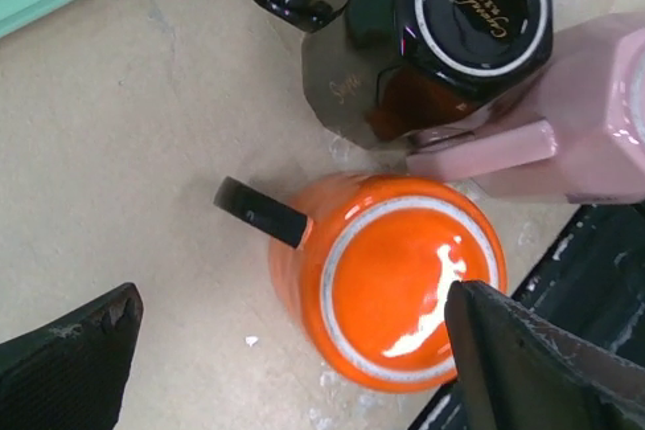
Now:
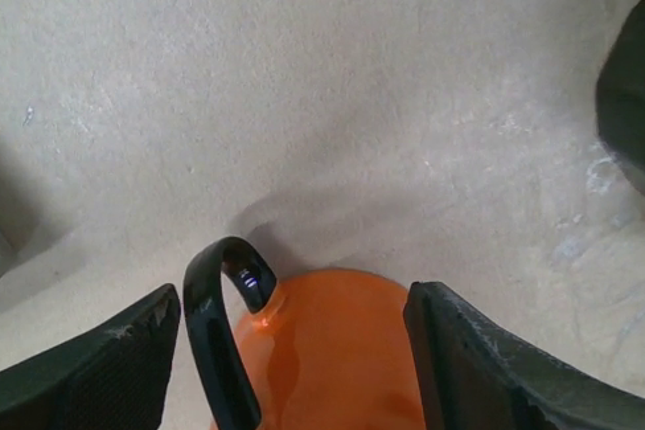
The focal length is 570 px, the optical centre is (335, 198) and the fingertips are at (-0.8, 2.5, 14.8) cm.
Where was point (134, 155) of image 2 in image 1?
[11, 257]
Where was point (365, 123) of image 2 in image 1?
[169, 173]
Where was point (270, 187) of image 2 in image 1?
[120, 242]
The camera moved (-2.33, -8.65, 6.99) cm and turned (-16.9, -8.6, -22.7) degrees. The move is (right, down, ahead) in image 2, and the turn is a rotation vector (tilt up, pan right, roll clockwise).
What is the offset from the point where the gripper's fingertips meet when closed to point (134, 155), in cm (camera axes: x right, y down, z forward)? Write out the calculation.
Same point in image 1: (11, 257)
Lens distortion: small
Corrected for the turn = (11, 257) rotated by (16.9, 8.6, 22.7) degrees = (138, -18)
Shift in y = -18 - 155 = -173 px
Pixels from centre = -18 - 198 = -216 px
Depth = (focal length * move down - pixels from centre * move ahead) / shift = (570 * (-8.65) - (-216) * 6.99) / (-173) = (-4930.5 - (-1509.84)) / (-173) = -3420.66 / (-173) = 19.8 cm
Right of the camera = (x - centre x) * depth / focal length = (134 - 335) * 19.8 / 570 = -7.0 cm
Down from the camera = (y - centre y) * depth / focal length = (155 - 198) * 19.8 / 570 = -1.5 cm
From the fingertips = (right, down, depth) - fingertips = (-7.0, -1.5, 19.8) - (-0.8, 2.5, 14.8) = (-6.2, -4.0, 5.0) cm
Between the fingers? no
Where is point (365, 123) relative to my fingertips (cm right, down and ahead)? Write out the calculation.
Same point in image 1: (169, 173)
Lens distortion: small
Corrected for the turn = (169, 173) rotated by (16.9, 8.6, 22.7) degrees = (306, -45)
Shift in y = -45 - 123 = -168 px
Pixels from centre = -45 - 198 = -243 px
Depth = (focal length * move down - pixels from centre * move ahead) / shift = (570 * (-8.65) - (-243) * 6.99) / (-168) = (-4930.5 - (-1698.57)) / (-168) = -3231.93 / (-168) = 19.2 cm
Right of the camera = (x - centre x) * depth / focal length = (365 - 335) * 19.2 / 570 = 1.0 cm
Down from the camera = (y - centre y) * depth / focal length = (123 - 198) * 19.2 / 570 = -2.5 cm
From the fingertips = (right, down, depth) - fingertips = (1.0, -2.5, 19.2) - (-0.8, 2.5, 14.8) = (1.8, -5.0, 4.4) cm
Between the fingers? no
